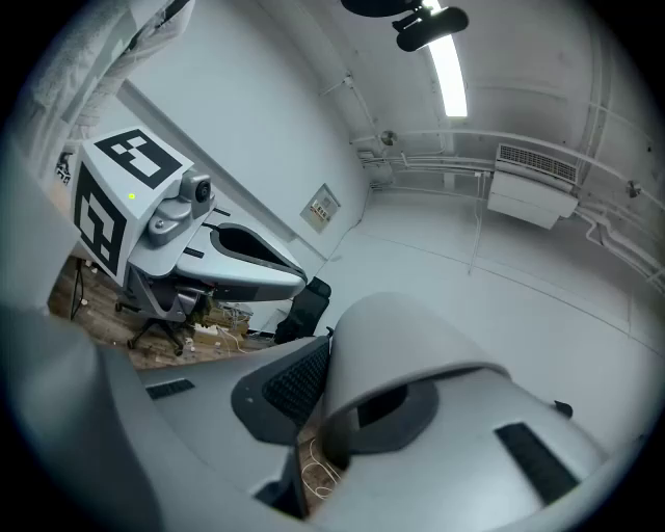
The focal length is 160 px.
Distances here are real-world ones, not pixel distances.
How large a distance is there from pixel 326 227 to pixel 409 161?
1.434 m

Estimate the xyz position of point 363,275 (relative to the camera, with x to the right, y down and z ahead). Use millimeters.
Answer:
(367, 155, 2005)

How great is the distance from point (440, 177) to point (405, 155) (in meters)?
0.565

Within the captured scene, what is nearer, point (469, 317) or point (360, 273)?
point (469, 317)

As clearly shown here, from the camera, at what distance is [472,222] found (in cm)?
153.0

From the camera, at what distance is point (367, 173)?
90.88 inches

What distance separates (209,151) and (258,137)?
472 mm

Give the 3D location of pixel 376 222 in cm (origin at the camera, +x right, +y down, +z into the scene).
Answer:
(63.8, -62.8, 230.6)

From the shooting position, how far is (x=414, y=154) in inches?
64.89

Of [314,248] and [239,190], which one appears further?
[314,248]

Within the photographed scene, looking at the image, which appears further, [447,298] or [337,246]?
[337,246]

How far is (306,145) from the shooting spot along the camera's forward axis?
1517mm

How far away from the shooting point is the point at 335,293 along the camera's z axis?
2.048m

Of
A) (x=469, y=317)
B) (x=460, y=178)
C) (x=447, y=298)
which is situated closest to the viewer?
(x=469, y=317)

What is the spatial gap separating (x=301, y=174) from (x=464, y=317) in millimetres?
2284

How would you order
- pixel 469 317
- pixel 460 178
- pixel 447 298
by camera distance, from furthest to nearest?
pixel 460 178 → pixel 447 298 → pixel 469 317

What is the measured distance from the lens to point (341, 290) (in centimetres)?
203.4

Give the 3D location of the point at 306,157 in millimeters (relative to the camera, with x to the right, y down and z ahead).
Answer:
(-328, -1216, 1572)

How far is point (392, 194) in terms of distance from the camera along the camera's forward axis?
2.345 m

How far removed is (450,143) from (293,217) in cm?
200.5

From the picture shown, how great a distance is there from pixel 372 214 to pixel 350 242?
1.962 ft

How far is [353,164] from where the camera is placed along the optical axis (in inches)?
81.58

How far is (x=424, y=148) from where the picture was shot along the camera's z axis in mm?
1550
